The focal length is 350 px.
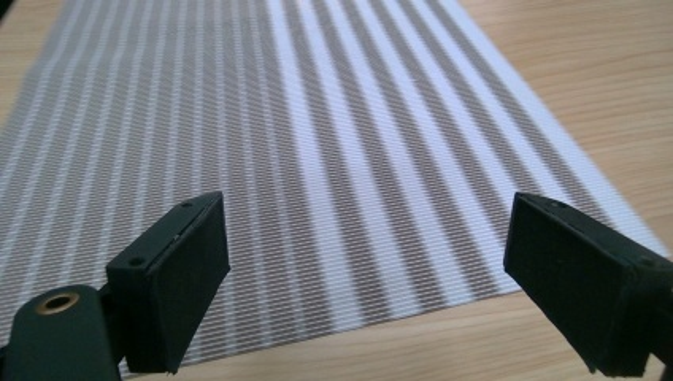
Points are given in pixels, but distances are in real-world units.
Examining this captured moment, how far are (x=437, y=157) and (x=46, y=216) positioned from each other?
7.29 inches

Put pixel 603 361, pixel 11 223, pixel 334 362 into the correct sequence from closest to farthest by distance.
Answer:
pixel 603 361, pixel 334 362, pixel 11 223

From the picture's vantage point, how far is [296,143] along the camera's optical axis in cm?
18.0

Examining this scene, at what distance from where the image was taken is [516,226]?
0.088m

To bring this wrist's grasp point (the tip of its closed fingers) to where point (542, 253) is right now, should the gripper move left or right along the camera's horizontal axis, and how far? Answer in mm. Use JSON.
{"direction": "right", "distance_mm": 38}

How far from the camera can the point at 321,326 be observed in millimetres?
128

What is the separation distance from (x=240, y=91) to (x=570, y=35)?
0.791ft

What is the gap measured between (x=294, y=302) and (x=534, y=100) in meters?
0.183

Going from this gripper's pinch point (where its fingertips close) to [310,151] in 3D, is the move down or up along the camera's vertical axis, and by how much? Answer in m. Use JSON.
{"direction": "up", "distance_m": 0.028}

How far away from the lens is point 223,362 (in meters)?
0.121

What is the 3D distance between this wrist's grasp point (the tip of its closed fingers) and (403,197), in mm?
54

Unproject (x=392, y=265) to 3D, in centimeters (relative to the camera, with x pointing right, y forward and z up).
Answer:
(2.3, 14.3, -3.1)

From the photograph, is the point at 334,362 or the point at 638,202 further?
the point at 638,202

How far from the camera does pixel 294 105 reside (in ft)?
0.647

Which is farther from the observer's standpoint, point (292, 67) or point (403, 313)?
point (292, 67)

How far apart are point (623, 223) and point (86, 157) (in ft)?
0.856

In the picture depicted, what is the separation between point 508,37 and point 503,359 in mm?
222

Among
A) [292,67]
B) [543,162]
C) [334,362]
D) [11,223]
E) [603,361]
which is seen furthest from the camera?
[292,67]

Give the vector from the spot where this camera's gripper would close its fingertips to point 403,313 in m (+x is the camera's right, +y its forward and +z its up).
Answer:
(0.016, 0.019, -0.040)

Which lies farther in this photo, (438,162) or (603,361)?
(438,162)

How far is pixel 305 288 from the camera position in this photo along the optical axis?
5.38 inches

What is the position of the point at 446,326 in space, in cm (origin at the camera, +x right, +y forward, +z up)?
(4.2, 13.0, -5.1)

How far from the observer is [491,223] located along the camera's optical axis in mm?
156

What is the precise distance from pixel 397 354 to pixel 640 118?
203 millimetres

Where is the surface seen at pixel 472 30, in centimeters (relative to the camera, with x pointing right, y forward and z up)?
(9.9, 25.1, 11.7)

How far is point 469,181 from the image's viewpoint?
0.556ft

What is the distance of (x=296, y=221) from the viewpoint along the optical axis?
0.154 metres
